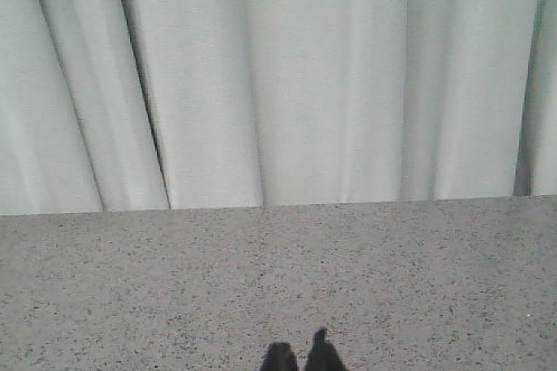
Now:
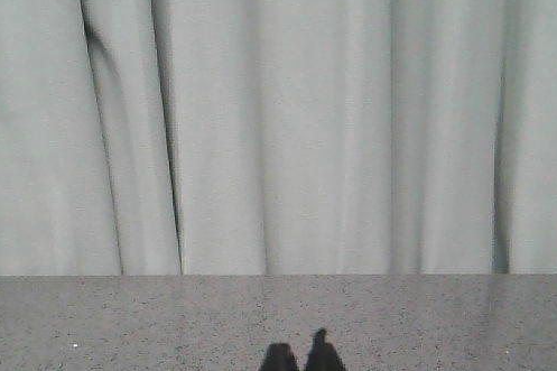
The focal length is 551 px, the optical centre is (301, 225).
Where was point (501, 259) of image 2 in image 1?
[525, 178]
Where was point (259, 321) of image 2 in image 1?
[256, 276]
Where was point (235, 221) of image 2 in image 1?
[225, 151]
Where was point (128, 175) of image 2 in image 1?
[95, 101]
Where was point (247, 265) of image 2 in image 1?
[241, 194]
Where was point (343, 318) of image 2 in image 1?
[348, 270]
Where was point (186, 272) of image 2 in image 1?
[174, 206]
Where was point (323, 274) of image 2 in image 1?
[326, 201]
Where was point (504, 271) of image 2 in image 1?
[527, 193]
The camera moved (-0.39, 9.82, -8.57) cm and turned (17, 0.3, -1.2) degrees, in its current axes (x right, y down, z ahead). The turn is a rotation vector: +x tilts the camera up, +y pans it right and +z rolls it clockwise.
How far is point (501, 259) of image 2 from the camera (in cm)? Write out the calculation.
In image 1: (525, 178)
Lens distortion: small
Corrected for the turn = (525, 178) rotated by (-17, -0.3, 1.2) degrees = (525, 348)
Shift in y = 348 - 259 = 89 px
Pixels from centre = 348 - 225 = 123 px
Depth = (focal length * move down - pixels from centre * move ahead) / shift = (551 * 9.82 - 123 * (-8.57)) / 89 = (5410.82 - (-1054.11)) / 89 = 6464.93 / 89 = 72.6 cm
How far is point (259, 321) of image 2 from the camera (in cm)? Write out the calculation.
In image 1: (256, 276)
Lens distortion: small
Corrected for the turn = (256, 276) rotated by (-17, -0.3, 1.2) degrees = (247, 450)
Shift in y = 450 - 321 = 129 px
Pixels from centre = 450 - 225 = 225 px
Depth = (focal length * move down - pixels from centre * move ahead) / shift = (551 * 9.82 - 225 * (-8.57)) / 129 = (5410.82 - (-1928.25)) / 129 = 7339.07 / 129 = 56.9 cm
